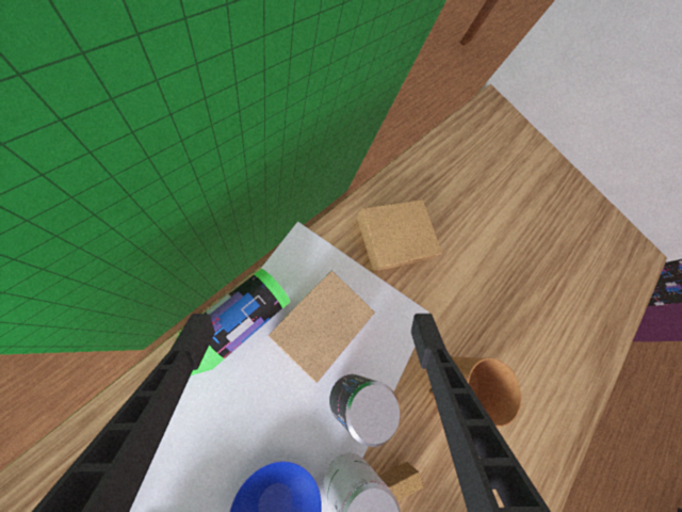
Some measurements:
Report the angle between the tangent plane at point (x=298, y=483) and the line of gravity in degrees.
49 degrees.
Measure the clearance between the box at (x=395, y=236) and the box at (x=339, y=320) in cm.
6.8 cm.
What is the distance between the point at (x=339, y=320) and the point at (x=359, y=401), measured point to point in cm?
12.5 cm.
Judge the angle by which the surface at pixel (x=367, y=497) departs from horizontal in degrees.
0 degrees.
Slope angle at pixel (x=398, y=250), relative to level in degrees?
0 degrees.
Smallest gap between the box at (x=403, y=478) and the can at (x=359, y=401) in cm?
7.9 cm.
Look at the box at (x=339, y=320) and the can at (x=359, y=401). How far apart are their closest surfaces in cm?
2.9 cm.
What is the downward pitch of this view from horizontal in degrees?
68 degrees.
